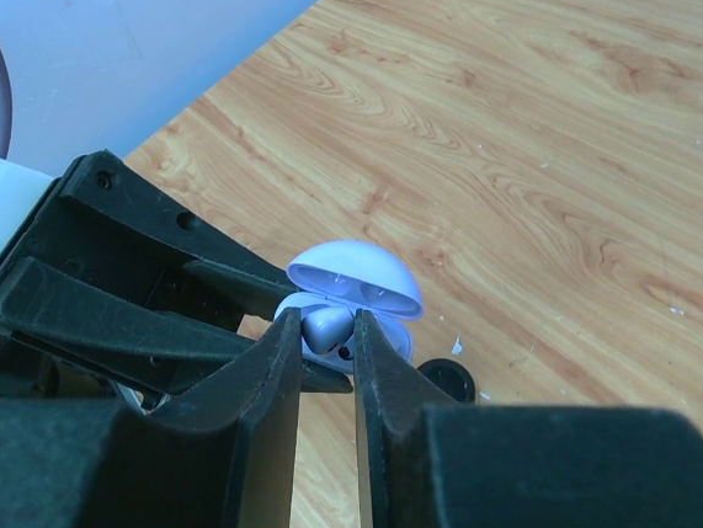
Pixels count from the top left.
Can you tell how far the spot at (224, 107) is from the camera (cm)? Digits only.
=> 60.7
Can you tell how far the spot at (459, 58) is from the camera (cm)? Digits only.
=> 53.6
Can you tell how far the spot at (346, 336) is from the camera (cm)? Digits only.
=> 15.5
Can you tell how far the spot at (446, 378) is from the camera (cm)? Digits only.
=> 34.7
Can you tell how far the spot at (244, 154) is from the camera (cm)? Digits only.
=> 55.3
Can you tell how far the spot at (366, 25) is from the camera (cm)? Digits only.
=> 61.3
